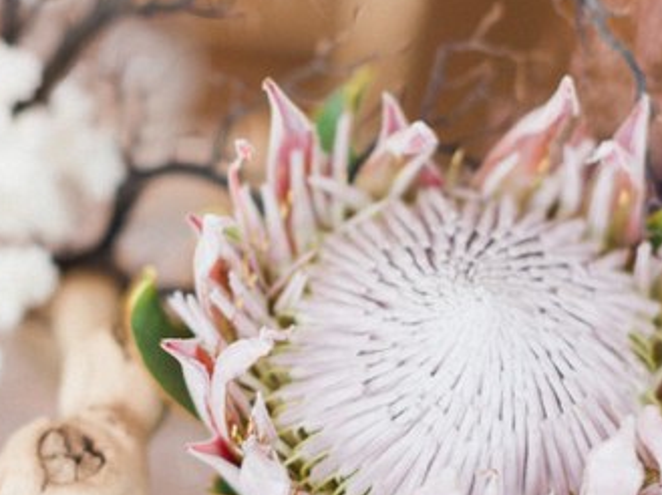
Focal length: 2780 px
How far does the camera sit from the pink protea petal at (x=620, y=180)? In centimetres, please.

approx. 60.1 cm

